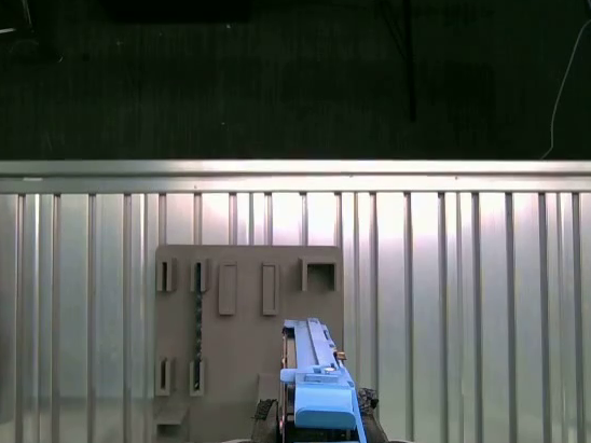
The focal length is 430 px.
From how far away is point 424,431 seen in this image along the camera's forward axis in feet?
1.552

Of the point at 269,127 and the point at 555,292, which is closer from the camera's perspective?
the point at 555,292

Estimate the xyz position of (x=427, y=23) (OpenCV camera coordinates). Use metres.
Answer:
(0.408, -0.613, 1.343)

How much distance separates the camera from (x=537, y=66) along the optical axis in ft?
4.435

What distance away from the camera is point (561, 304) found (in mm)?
489

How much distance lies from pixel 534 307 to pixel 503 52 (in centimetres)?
112.7

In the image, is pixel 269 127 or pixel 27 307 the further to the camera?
pixel 269 127

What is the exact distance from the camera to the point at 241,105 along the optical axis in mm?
1303

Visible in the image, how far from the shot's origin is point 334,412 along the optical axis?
11.6 cm

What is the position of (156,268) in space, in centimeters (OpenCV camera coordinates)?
(-14.9, 5.1, 45.3)

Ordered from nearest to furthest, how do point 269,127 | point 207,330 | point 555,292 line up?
1. point 207,330
2. point 555,292
3. point 269,127

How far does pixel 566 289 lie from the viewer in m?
0.491

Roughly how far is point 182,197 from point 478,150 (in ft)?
3.595

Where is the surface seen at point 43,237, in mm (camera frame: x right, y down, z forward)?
(-282, 18, 470)

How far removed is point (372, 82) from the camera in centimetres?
132.2

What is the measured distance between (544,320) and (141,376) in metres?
0.462

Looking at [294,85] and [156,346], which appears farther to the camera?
[294,85]

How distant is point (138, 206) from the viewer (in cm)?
47.7

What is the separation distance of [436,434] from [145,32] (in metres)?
1.321

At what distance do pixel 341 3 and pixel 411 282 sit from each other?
1.130m

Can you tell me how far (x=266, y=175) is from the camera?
0.486 meters

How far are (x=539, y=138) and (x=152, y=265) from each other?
1.290m

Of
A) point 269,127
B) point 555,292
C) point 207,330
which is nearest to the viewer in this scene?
point 207,330
